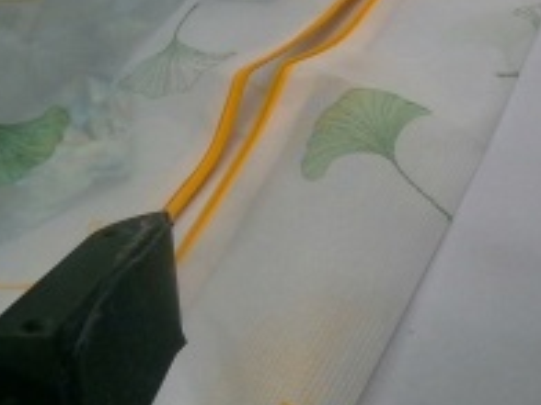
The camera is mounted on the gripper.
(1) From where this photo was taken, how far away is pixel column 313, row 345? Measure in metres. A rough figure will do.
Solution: 0.17m
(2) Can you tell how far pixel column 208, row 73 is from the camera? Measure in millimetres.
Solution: 273mm
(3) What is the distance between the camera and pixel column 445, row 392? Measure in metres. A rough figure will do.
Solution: 0.14m
